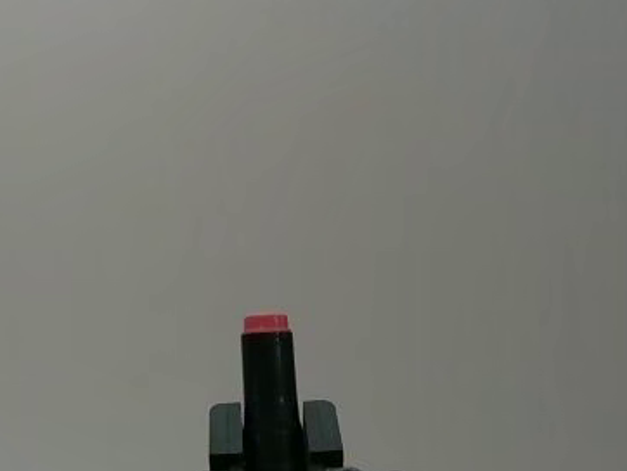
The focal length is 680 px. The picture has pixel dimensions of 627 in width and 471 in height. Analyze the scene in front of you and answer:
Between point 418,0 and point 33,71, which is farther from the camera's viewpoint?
point 33,71

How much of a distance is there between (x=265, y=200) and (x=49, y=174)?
0.148 metres

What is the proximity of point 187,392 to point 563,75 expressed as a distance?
26.6 centimetres

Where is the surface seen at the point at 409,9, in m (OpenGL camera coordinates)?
(0.047, 0.112, -0.341)

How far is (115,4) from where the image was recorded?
392mm

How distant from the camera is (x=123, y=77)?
395 millimetres

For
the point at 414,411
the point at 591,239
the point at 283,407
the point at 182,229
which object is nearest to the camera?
the point at 283,407

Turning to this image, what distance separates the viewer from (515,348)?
34.2 cm

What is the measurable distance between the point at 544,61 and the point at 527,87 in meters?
0.014

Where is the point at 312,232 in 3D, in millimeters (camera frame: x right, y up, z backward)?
(-1, 2, -370)

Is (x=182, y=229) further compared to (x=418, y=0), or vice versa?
(x=182, y=229)

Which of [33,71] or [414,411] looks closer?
[414,411]

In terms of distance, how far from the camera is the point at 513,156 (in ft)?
1.092

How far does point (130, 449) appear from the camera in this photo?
42.0cm

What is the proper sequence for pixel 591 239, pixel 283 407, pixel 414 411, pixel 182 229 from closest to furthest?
pixel 283 407 < pixel 591 239 < pixel 414 411 < pixel 182 229

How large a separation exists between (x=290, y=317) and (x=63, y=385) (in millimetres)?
166

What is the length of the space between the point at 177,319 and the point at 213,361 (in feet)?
0.108

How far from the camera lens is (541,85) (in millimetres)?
326

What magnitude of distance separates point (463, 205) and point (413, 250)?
3.4 centimetres

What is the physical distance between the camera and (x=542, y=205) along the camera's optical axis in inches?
13.03

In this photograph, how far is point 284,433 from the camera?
0.491ft

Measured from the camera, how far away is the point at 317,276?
1.217 feet

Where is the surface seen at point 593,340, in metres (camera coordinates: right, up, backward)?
(0.130, -0.049, -0.330)
